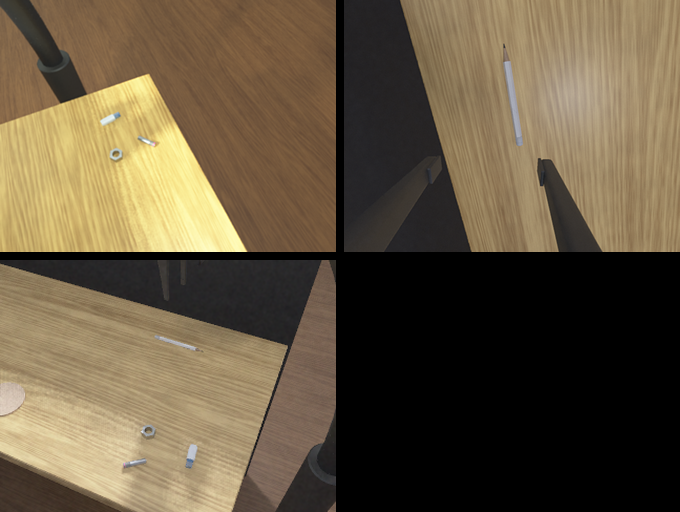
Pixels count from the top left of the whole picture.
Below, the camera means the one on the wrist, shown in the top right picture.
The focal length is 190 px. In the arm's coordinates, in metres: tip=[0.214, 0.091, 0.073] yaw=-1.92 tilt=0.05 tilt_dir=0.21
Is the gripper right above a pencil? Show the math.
Pencil: at (512, 98)
Going straight down, the gripper lands at: (505, 112)
Error right in the image ≈ 0.009 m
Error up in the image ≈ 0.020 m
Image right, in the arm's axes = (cos(yaw), sin(yaw)) = (cos(-1.92), sin(-1.92)) = (-0.342, -0.940)
Image up, in the arm's axes = (-sin(yaw), cos(yaw)) = (0.940, -0.342)
Move = error right · image right + error up · image up = 0.009 · (-0.342, -0.940) + 0.020 · (0.940, -0.342) = (0.016, -0.015) m
New position = tip + move = (0.214, 0.091) + (0.016, -0.015) = (0.230, 0.076) m
Distance to move = √(0.016² + (-0.015)²) = 0.022 m
Lined up (within 0.02 m)? 0.022 ≥ 0.02, so no
